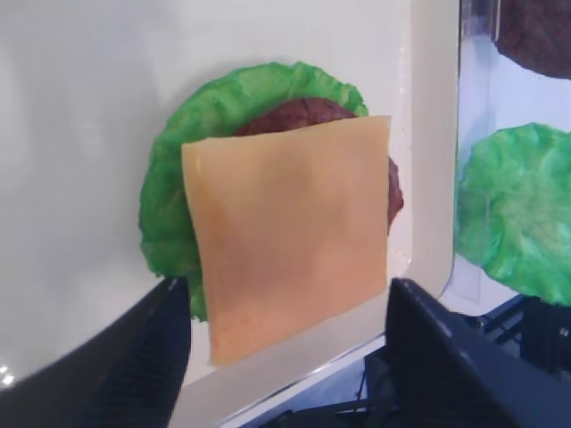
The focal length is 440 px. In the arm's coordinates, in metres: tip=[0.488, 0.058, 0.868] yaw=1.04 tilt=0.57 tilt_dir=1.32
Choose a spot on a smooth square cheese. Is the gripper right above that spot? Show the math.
Smooth square cheese: pixel (291, 232)
Where the gripper would land: (235, 257)
Gap right in the image: about 0.022 m
Gap up in the image: about 0.006 m
Image right, in the arm's axes = (cos(yaw), sin(yaw)) = (cos(1.04), sin(1.04)) = (0.506, 0.862)
Image up, in the arm's axes = (-sin(yaw), cos(yaw)) = (-0.862, 0.506)
Move = gap right * image right + gap up * image up = 0.022 * (0.506, 0.862) + 0.006 * (-0.862, 0.506) = (0.006, 0.022) m
Target = tip + move = (0.488, 0.058) + (0.006, 0.022) = (0.494, 0.080) m
Distance to move = sqrt(0.006^2 + 0.022^2) = 0.023 m
Lined up (within 0.02 m)? 0.023 >= 0.02, so no
